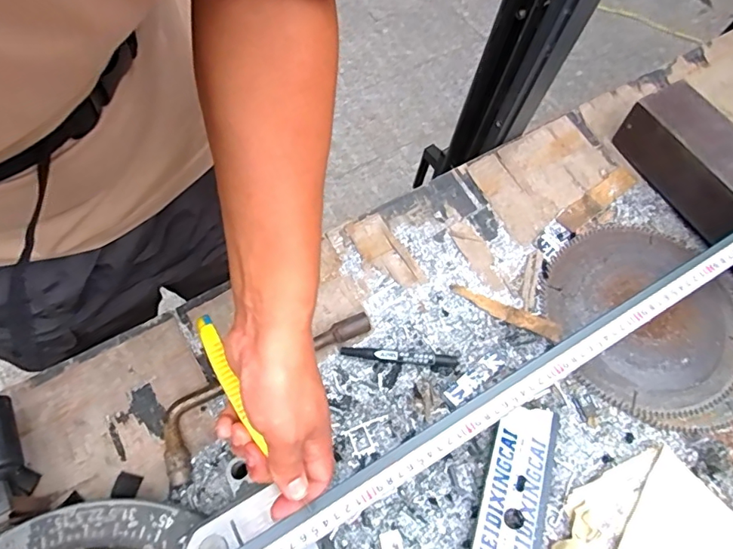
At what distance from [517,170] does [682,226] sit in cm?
23.2

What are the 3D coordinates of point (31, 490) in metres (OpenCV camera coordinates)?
(-0.333, 0.215, 0.495)

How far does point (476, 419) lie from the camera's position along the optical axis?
42.8cm

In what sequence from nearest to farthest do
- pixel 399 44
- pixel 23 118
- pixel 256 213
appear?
pixel 23 118, pixel 256 213, pixel 399 44

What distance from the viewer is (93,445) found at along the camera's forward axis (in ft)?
1.710

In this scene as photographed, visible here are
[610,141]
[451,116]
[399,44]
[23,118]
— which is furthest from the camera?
[399,44]

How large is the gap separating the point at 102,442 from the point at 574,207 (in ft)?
2.080

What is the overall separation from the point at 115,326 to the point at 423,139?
1.193 metres

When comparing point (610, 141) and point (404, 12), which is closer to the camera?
point (610, 141)

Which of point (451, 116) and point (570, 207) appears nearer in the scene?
point (570, 207)

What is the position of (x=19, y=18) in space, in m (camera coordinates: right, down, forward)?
(-0.145, -0.108, 0.209)

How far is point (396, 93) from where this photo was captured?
1735 millimetres

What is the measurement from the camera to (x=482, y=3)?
188.3 cm

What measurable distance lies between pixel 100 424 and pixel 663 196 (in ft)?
2.467

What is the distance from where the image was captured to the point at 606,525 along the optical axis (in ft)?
1.620

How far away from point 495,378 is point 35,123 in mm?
481

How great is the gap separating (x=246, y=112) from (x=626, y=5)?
6.794ft

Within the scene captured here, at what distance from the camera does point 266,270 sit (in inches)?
13.82

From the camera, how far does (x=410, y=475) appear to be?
0.410 m

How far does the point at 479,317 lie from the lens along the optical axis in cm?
59.7

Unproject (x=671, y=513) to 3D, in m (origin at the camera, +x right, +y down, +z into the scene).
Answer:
(0.315, 0.247, 0.502)

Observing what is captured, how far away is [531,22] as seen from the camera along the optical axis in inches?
20.37

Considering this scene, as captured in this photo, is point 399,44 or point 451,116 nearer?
point 451,116
